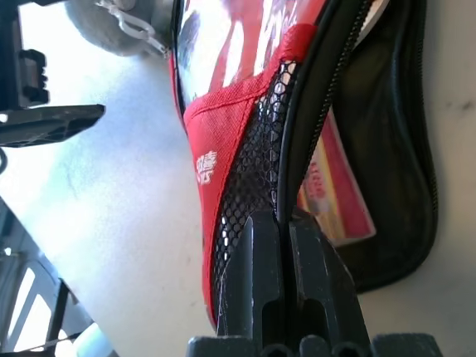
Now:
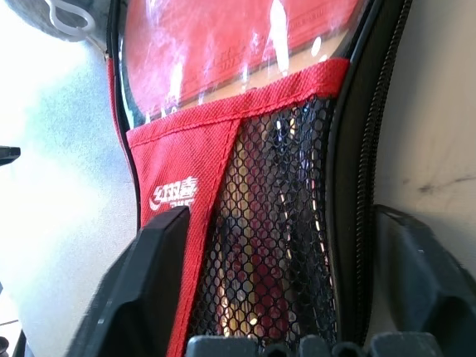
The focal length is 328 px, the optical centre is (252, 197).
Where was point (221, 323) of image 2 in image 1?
hidden
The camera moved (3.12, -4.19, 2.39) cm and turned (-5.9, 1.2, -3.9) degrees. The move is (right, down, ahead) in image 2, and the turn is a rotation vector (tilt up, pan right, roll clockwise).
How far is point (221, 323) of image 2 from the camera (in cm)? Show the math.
Match in image 1: hidden, so can't triangulate
Depth ≈ 12.7 cm
